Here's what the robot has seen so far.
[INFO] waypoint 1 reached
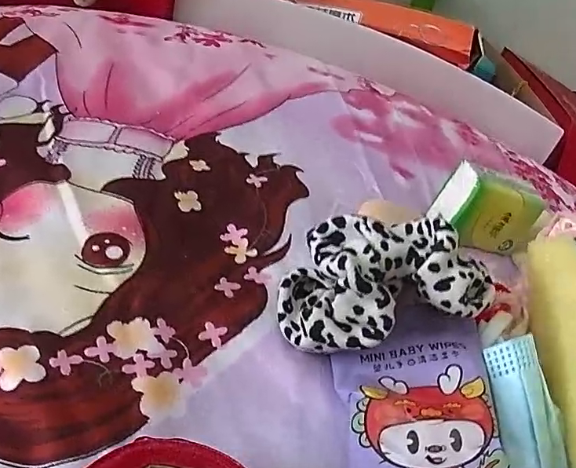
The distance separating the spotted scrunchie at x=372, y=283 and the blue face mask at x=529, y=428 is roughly 8 cm.
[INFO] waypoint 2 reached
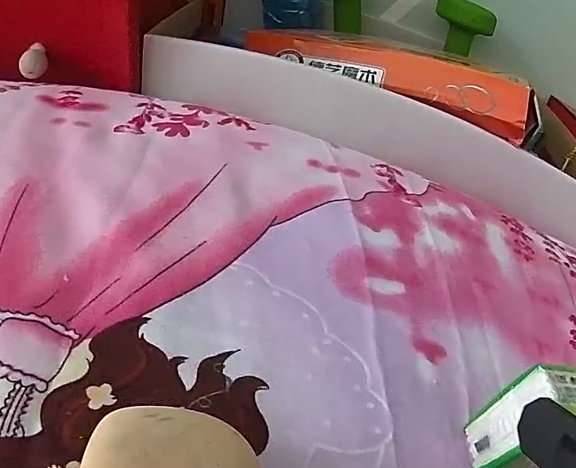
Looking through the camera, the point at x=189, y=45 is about 32 cm away.
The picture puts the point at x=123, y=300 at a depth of 17 cm.
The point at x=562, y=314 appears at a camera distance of 26 cm.
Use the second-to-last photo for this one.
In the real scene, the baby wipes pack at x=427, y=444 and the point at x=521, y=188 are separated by 19 cm, point to point.
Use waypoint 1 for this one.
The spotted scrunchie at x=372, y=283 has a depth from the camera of 15 cm.
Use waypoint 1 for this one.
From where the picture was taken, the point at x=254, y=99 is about 31 cm away.
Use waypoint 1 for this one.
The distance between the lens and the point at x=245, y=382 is 16 cm.
